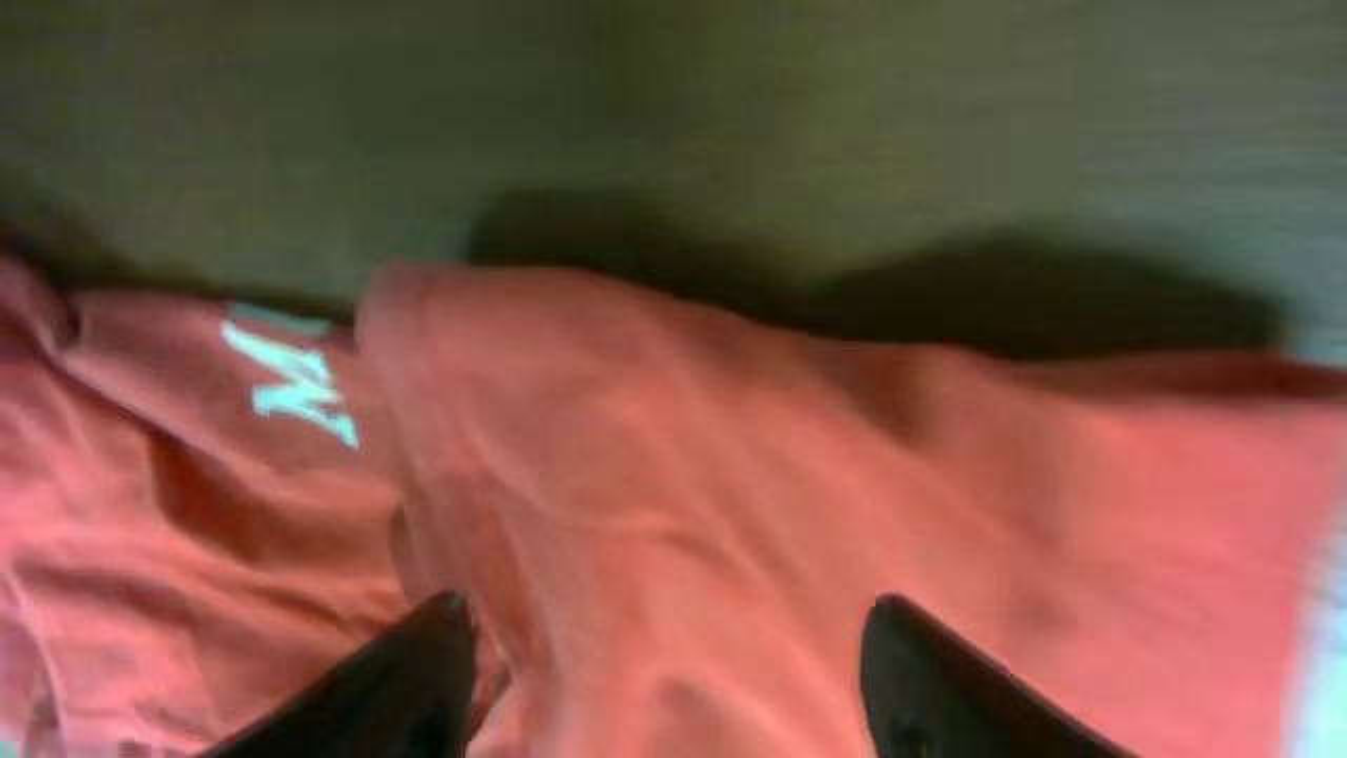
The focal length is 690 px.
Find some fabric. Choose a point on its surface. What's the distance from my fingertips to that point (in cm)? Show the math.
Where the fingertips would meet: pixel (666, 627), depth ≈ 9.5 cm
Fabric: pixel (1091, 569), depth ≈ 13.9 cm
Forward = object depth − fingertip depth = 13.9 − 9.5 = 4.4 cm
Right of the fingertips ≈ 8.7 cm
Down from the fingertips ≈ 0.5 cm
Distance = √(forward² + right² + down²) = √(4.4² + 8.7² + 0.5²) = 9.8 cm
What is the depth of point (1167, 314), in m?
0.133
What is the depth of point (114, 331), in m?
0.224
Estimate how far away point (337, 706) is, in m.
0.061
